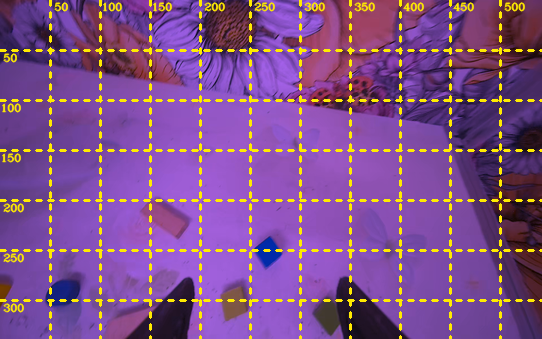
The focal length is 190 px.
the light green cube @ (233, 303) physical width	3.2 centimeters
